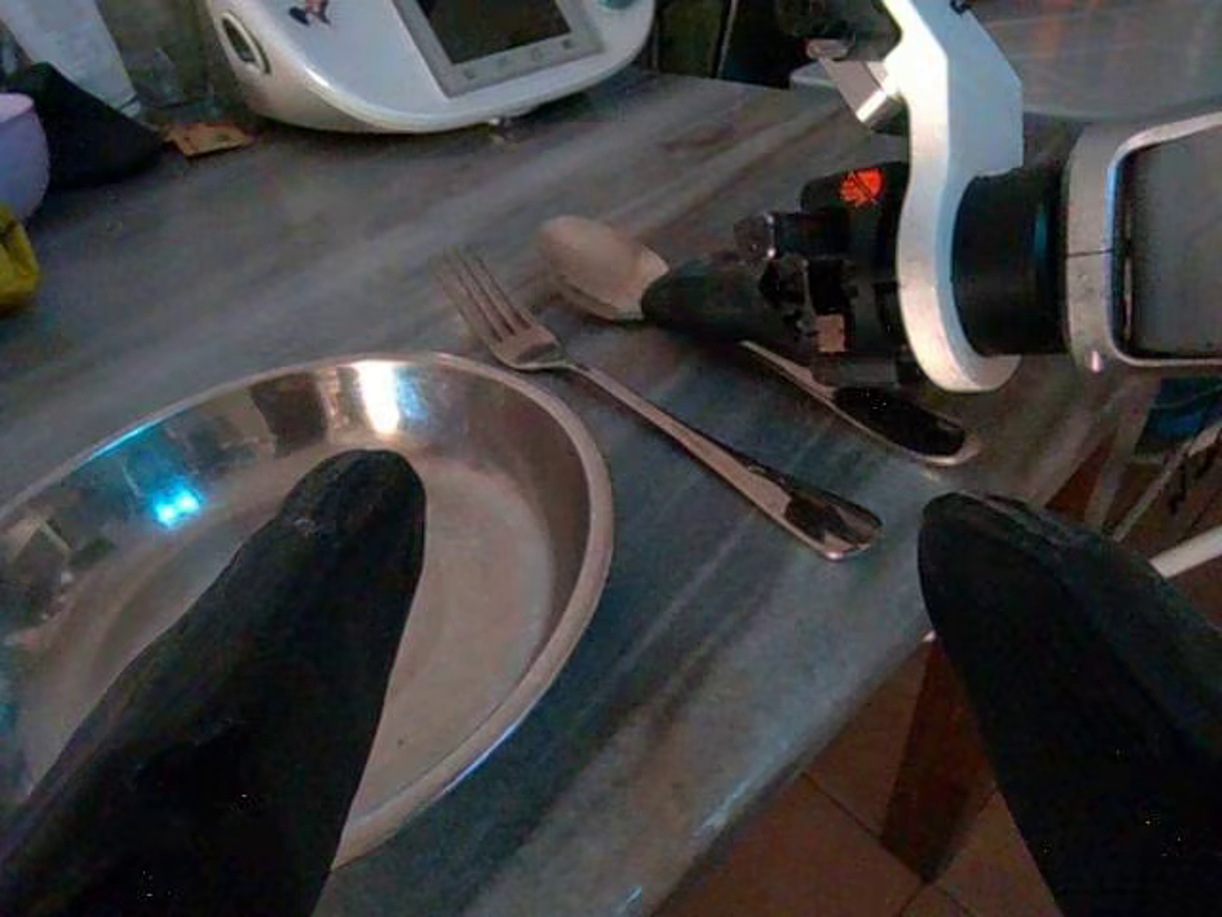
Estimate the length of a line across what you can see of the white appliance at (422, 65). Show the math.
Physical size: about 24.8 cm
Edge pixels: (231, 65), (623, 65)
Apparent size = 623 - 231 = 392 px
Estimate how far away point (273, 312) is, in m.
0.330
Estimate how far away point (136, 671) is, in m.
0.064
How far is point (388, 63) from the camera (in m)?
0.438
